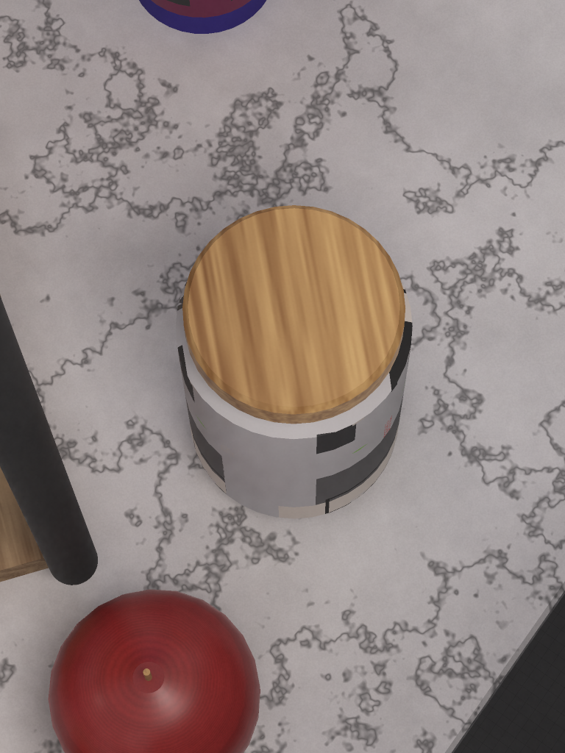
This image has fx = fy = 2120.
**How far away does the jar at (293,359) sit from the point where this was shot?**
724 mm

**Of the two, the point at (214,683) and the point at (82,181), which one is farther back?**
the point at (82,181)

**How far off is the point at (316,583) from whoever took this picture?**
837 mm

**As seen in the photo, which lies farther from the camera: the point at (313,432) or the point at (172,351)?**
the point at (172,351)

